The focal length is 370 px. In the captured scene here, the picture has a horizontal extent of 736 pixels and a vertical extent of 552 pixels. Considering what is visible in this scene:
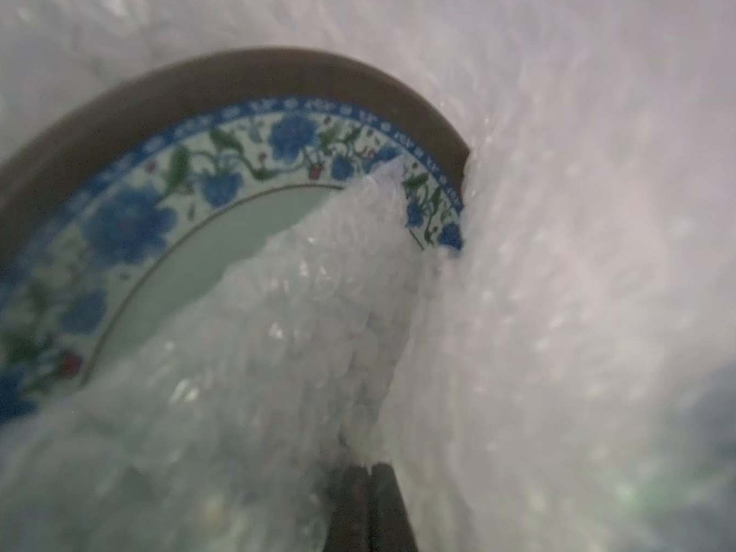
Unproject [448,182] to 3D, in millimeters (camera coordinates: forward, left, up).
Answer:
(109, -24, 27)

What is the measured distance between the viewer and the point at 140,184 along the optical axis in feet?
0.23

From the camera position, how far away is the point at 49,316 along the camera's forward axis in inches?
2.55

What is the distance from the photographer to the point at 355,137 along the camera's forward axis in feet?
0.32

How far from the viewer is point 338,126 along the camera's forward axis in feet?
0.31

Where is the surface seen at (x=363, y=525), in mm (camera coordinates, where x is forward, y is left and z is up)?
(72, 1, -46)

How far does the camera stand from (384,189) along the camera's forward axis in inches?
4.07

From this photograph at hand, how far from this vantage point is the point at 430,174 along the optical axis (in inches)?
4.30

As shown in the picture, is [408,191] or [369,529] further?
[408,191]

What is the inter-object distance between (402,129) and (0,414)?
0.10 metres

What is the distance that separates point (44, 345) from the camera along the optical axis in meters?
0.07

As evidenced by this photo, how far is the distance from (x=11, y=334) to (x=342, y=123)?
0.248 feet

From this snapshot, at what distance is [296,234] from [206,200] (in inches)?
0.82

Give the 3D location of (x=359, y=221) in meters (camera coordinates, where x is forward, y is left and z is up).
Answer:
(0.099, 0.002, 0.014)

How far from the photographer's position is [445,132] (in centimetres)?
10.8

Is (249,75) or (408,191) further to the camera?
(408,191)

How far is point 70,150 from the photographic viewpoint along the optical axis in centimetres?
6.4

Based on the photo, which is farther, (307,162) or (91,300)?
(307,162)
